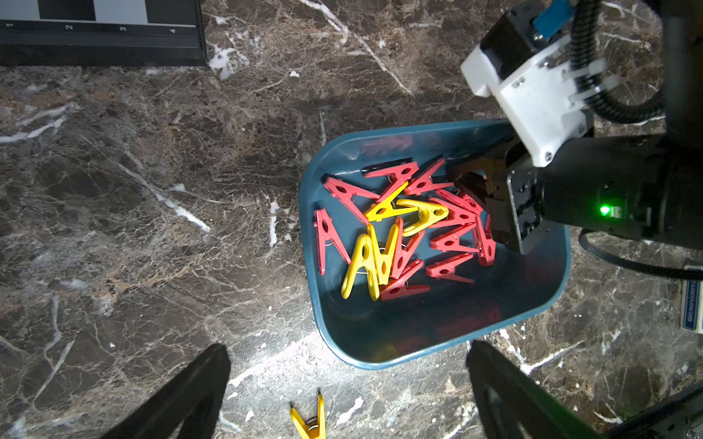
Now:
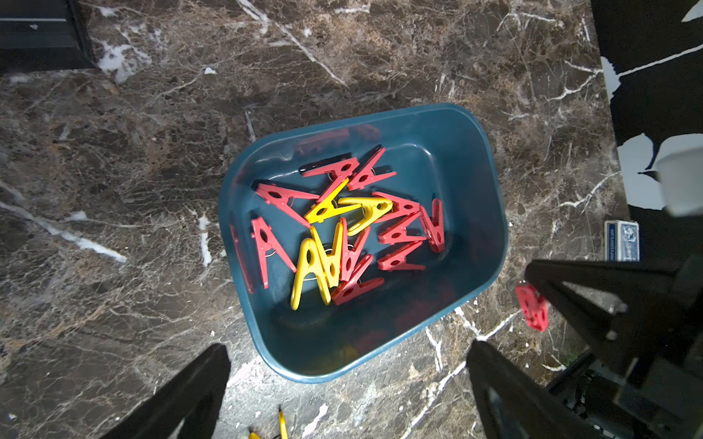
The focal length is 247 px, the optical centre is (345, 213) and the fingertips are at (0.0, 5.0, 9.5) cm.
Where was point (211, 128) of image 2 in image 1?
[290, 124]
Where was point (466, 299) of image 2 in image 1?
[512, 322]
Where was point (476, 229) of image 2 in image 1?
[532, 250]
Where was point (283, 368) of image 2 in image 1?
[336, 348]
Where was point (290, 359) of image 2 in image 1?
[341, 342]
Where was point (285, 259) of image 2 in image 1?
[341, 251]
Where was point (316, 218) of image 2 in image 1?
[375, 217]
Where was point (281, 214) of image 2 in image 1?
[343, 208]
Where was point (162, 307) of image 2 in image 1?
[232, 276]
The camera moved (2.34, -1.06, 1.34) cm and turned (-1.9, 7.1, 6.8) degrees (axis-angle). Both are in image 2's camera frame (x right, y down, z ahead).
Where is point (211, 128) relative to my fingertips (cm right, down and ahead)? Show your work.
In image 1: (290, 124)
Lens distortion: small
With the camera's turn undone = (290, 124) rotated by (1.9, -7.1, -6.8) degrees = (245, 120)
Shift in x = 245 - 211 = 34 px
Pixels from centre = 245 - 345 = -100 px
Depth = (focal length * move right - pixels from centre * move ahead) / shift = (247 * 2.34 - (-100) * 1.34) / 34 = (577.98 - (-134)) / 34 = 711.98 / 34 = 20.9 cm
Right of the camera: about -11.3 cm
Down from the camera: about -6.7 cm
Offset = (right, down, depth) - fingertips = (-11.3, -6.7, 20.9) - (0.0, 5.0, 9.5) = (-11.3, -11.7, 11.4) cm
Between the fingers? no
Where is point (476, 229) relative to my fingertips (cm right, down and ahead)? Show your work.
In image 1: (532, 250)
Lens distortion: small
With the camera's turn undone = (532, 250) rotated by (1.9, -7.1, -6.8) degrees = (490, 220)
Shift in x = 490 - 476 = 14 px
Pixels from centre = 490 - 345 = 145 px
Depth = (focal length * move right - pixels from centre * move ahead) / shift = (247 * 2.34 - 145 * 1.34) / 14 = (577.98 - 194.3) / 14 = 383.68 / 14 = 27.4 cm
Right of the camera = (x - centre x) * depth / focal length = (476 - 345) * 27.4 / 247 = 14.5 cm
Down from the camera = (y - centre y) * depth / focal length = (229 - 213) * 27.4 / 247 = 1.8 cm
Offset = (right, down, depth) - fingertips = (14.5, 1.8, 27.4) - (0.0, 5.0, 9.5) = (14.5, -3.2, 17.9) cm
Between the fingers? no
